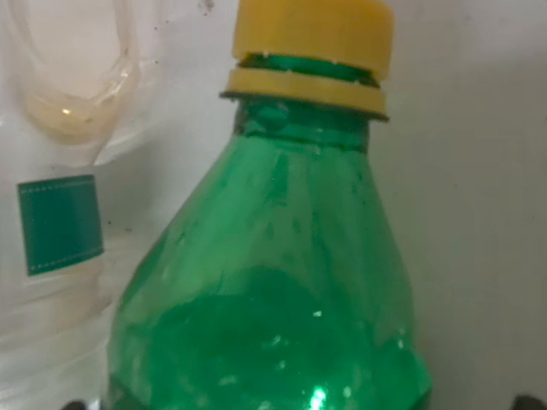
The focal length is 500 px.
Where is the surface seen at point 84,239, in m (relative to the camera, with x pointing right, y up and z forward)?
(-0.046, -0.007, 0.126)

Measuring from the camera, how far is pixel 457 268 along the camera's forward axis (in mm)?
118

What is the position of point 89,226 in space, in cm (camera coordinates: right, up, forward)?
(-4.5, -0.4, 12.7)

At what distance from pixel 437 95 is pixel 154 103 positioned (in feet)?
0.257

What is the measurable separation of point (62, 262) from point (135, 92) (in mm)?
50

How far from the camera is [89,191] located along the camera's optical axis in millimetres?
130

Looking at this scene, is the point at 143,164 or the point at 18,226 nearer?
the point at 18,226

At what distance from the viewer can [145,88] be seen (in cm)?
14.3

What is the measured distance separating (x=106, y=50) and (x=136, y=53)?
1.1 cm

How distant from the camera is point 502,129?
0.111m

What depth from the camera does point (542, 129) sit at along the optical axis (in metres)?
0.108

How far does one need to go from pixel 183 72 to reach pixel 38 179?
4.6cm

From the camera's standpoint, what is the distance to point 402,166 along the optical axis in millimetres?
120

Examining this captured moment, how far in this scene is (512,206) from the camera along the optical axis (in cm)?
11.3

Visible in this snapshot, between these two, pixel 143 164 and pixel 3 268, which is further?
pixel 143 164

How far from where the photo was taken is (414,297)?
4.83 inches

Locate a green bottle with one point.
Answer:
(268, 328)
